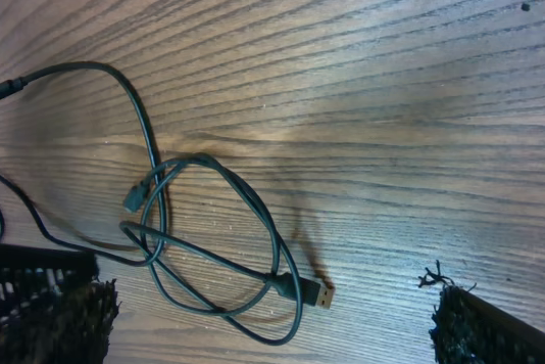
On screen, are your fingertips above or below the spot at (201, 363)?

The fingertips appear above the spot at (201, 363) in the shot.

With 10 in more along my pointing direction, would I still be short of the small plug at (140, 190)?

No

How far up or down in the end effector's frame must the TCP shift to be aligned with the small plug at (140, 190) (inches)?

Shift 1.4 in down.

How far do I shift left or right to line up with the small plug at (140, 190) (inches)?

Maybe 4.1 in to the left.

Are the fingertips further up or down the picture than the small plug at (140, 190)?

In the picture, the fingertips appear further down.

